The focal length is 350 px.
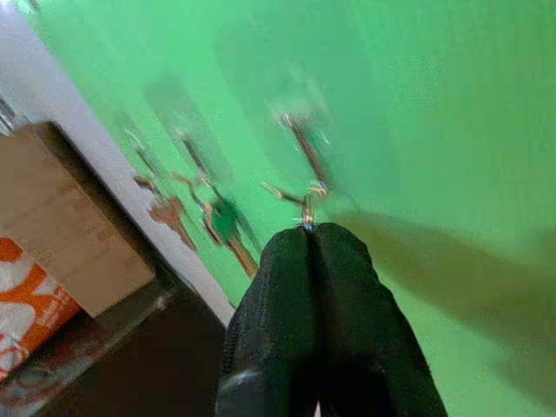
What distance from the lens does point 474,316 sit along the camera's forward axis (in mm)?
90

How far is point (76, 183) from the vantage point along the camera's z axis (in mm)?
664

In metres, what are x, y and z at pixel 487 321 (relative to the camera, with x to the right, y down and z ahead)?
(0.053, 0.029, 0.087)

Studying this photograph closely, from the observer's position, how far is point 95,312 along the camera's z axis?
2.428 feet

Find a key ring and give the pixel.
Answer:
(307, 201)

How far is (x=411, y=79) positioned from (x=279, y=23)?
33mm

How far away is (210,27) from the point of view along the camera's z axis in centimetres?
9.7

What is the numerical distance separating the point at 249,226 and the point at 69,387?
0.65 m

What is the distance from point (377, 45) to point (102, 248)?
2.460 feet

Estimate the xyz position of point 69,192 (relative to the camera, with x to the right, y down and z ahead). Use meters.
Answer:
(-0.394, -0.024, 0.663)

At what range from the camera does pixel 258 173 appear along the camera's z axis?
128 millimetres

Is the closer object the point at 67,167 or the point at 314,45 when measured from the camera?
the point at 314,45

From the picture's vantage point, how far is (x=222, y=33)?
0.10 m

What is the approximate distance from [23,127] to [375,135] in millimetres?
722

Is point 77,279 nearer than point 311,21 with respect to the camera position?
No

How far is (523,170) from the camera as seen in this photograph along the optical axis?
0.202 feet

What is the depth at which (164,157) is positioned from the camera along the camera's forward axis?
21.9 cm

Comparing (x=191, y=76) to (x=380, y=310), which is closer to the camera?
(x=380, y=310)
